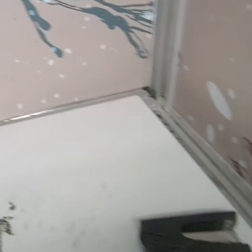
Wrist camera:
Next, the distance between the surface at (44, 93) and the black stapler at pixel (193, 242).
14.6 inches
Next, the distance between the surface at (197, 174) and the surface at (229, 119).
4.3 inches
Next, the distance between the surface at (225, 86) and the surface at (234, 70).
1.2 inches
